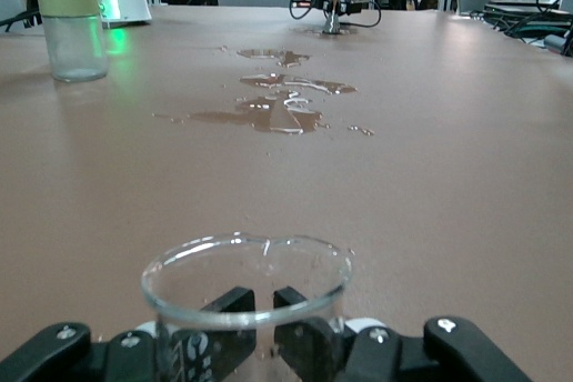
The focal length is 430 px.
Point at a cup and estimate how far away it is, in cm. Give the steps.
Location: (250, 324)
Opposite edges: (157, 318), (342, 318)
Apparent size = 342 - 157 = 185 px
True size ≈ 4.9 cm
Distance from the camera = focal length × true size / apparent size = 430 × 4.9 / 185 = 11.4 cm
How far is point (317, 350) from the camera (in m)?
0.109
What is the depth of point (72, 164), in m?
0.339
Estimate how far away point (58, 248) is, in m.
0.240
